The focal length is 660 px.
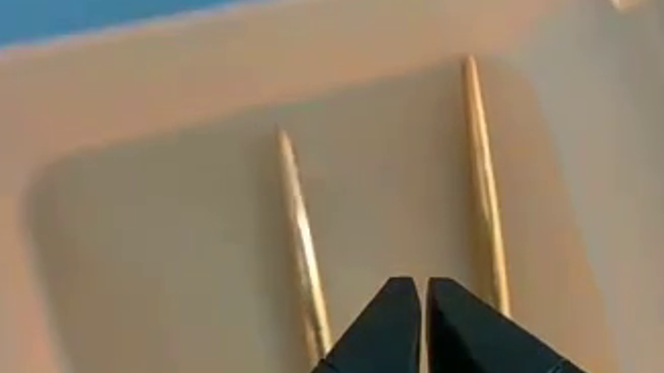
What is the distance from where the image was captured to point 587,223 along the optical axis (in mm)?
221

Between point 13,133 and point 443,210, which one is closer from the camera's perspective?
point 13,133

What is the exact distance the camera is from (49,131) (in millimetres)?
183

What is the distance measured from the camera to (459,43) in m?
0.209

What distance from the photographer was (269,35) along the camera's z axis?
167mm

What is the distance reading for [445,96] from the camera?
0.221 m

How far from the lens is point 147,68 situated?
16.4cm

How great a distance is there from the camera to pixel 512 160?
0.222m

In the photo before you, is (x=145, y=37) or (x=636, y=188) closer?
(x=145, y=37)

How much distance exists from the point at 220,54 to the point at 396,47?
5.8 centimetres

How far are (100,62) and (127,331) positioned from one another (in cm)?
8.2

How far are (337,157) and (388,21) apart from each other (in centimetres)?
5.0

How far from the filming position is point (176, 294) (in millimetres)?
199

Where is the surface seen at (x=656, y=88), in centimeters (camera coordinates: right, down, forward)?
(9.3, -2.8, 18.4)

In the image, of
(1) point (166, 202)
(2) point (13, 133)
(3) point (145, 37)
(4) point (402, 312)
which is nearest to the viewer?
(4) point (402, 312)

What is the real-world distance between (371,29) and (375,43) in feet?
0.035

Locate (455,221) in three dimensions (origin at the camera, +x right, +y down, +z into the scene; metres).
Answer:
(0.041, 0.011, 0.217)

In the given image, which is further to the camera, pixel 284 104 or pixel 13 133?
pixel 284 104

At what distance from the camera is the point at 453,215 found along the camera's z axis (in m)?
0.217

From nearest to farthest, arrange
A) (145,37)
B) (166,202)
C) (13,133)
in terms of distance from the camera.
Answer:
(145,37)
(13,133)
(166,202)

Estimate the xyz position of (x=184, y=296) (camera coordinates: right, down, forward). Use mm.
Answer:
(-43, 33, 199)

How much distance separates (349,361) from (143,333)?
0.445 feet

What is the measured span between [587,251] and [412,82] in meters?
0.082
